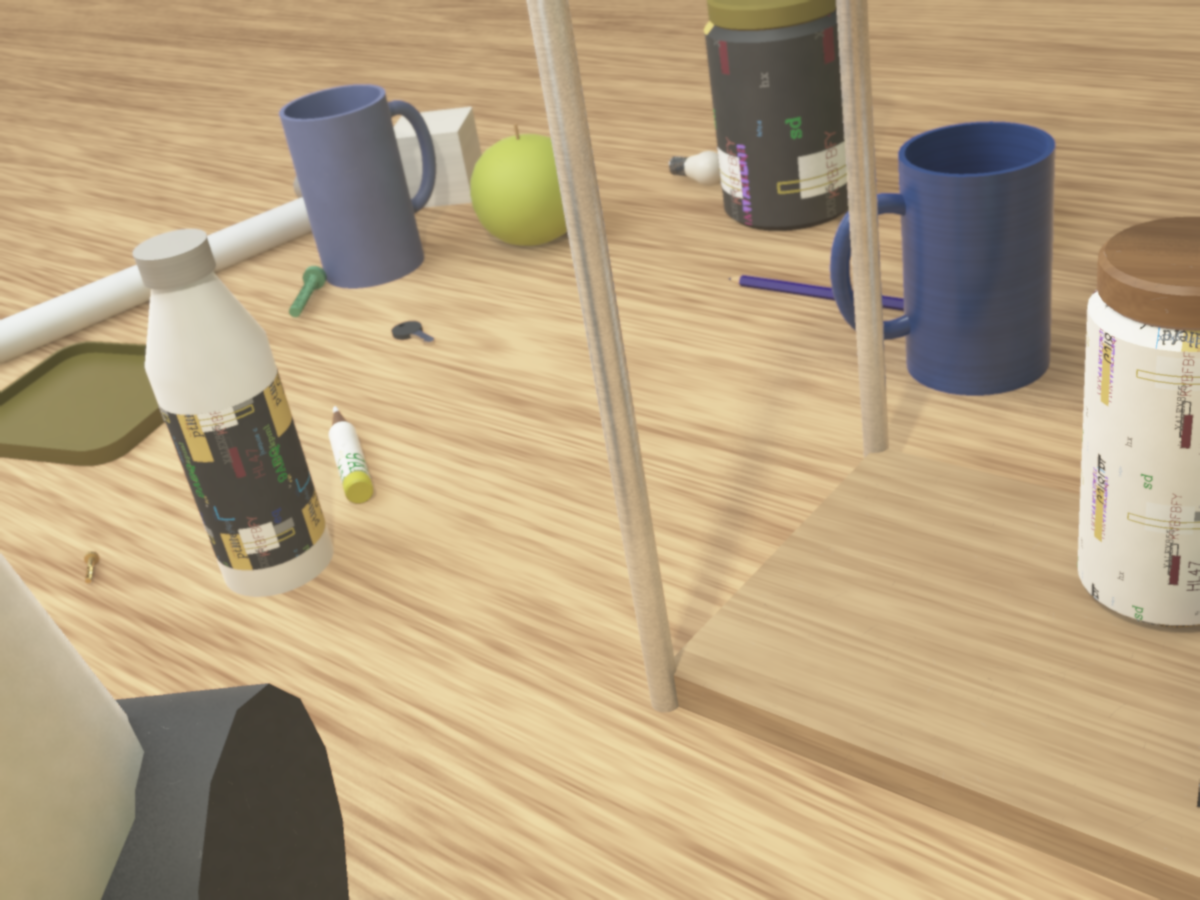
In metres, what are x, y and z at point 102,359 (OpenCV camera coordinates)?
(-0.312, -0.057, 0.850)

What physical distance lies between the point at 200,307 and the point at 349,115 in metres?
0.32

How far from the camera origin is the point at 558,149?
39.4 centimetres

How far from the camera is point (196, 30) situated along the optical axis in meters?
1.64

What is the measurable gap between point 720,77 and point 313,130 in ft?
0.83

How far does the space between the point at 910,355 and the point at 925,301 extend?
0.128 feet

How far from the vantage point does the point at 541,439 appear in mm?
690

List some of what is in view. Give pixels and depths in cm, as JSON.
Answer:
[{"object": "bolt", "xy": [90, 561], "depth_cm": 64.8}, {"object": "mug", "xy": [359, 182], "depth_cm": 85.4}]

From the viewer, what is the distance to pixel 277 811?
0.33 metres

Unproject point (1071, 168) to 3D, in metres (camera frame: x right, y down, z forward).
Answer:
(0.306, -0.183, 0.880)

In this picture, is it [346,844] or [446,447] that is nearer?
[346,844]

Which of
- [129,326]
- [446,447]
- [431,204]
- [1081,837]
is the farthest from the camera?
[431,204]

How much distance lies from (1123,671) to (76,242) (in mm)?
864

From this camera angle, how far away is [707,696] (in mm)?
493

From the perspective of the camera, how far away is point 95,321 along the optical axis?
0.90 m

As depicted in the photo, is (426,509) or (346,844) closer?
(346,844)

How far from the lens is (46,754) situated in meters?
0.26

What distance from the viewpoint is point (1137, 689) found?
1.502 ft
